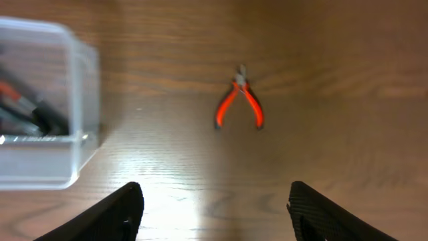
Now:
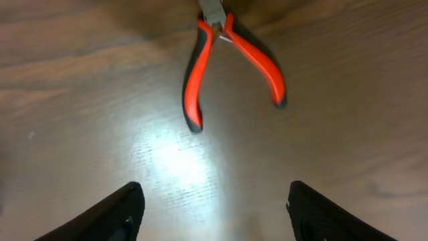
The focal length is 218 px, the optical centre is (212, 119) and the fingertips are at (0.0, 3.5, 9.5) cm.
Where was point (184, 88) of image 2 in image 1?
[218, 108]
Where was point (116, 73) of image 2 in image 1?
[190, 93]
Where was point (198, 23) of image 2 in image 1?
[232, 82]
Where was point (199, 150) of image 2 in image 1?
[214, 141]
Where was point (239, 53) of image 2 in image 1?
[246, 100]
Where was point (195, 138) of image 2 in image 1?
[214, 134]
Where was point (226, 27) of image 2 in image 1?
[244, 87]
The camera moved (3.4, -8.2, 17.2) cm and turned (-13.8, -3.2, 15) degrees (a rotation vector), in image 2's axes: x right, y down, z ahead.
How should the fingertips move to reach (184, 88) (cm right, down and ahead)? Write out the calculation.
Same point in image 1: (218, 108)
Lens distortion: small
Without the rotation = (218, 108) rotated by (13.8, 3.2, -15) degrees = (220, 51)
Shift in y = 51 - 88 = -37 px
Pixels from centre = 51 - 119 = -68 px
Depth = (focal length * move down - pixels from centre * move ahead) / shift = (218 * (-8.2) - (-68) * 17.2) / (-37) = (-1787.6 - (-1169.6)) / (-37) = -618 / (-37) = 16.7 cm
Right of the camera = (x - centre x) * depth / focal length = (184 - 212) * 16.7 / 218 = -2.1 cm
Down from the camera = (y - centre y) * depth / focal length = (88 - 119) * 16.7 / 218 = -2.4 cm
From the fingertips = (right, down, depth) - fingertips = (-2.1, -2.4, 16.7) - (0.0, 3.5, 9.5) = (-2.1, -5.9, 7.2) cm
Would the fingertips close on that exact spot? no
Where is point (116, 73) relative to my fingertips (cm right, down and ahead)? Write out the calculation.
Same point in image 1: (190, 93)
Lens distortion: small
Without the rotation = (190, 93) rotated by (13.8, 3.2, -15) degrees = (188, 43)
Shift in x = 188 - 116 = 72 px
Pixels from centre = 188 - 212 = -24 px
Depth = (focal length * move right - pixels from centre * move ahead) / shift = (218 * 3.4 - (-24) * 17.2) / 72 = (741.2 - (-412.8)) / 72 = 1154 / 72 = 16.0 cm
Right of the camera = (x - centre x) * depth / focal length = (116 - 212) * 16.0 / 218 = -7.0 cm
Down from the camera = (y - centre y) * depth / focal length = (73 - 119) * 16.0 / 218 = -3.4 cm
From the fingertips = (right, down, depth) - fingertips = (-7.0, -3.4, 16.0) - (0.0, 3.5, 9.5) = (-7.0, -6.9, 6.5) cm
Would the fingertips close on that exact spot? no
